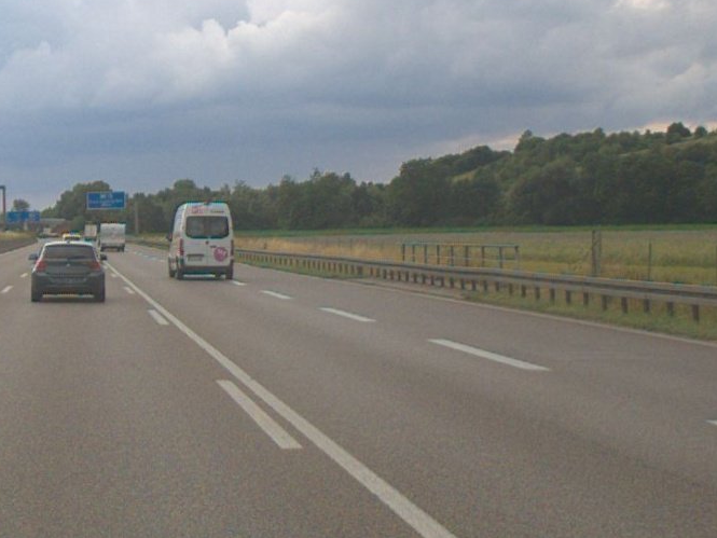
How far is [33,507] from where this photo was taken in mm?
9873

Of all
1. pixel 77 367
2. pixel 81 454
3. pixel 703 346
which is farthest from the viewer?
pixel 703 346

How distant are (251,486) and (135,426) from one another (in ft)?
12.2

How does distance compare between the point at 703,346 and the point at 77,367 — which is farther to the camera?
the point at 703,346

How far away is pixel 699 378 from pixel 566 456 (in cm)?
763

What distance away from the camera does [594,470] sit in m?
12.0

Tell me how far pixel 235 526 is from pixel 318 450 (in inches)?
139

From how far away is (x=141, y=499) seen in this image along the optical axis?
405 inches

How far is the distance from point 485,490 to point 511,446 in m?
2.33

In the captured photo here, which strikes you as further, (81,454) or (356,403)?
(356,403)

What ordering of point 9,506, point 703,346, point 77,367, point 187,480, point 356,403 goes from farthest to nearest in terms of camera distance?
point 703,346
point 77,367
point 356,403
point 187,480
point 9,506

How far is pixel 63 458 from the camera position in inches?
475

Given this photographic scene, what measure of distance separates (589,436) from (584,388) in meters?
4.37

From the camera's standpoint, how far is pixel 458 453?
1290cm

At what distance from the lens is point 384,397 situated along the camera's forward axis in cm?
1732

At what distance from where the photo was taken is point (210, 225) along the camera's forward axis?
199ft

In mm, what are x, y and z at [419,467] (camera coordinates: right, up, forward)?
(404, -1287, 12068)

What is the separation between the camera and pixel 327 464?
12.1 meters

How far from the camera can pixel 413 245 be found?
198ft

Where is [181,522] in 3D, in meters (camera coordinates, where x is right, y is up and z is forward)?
(-0.97, -1.33, 9.58)

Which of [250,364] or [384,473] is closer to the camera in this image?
[384,473]

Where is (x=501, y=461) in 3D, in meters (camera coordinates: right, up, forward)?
(0.98, -1.28, 12.45)

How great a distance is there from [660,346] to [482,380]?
676 cm
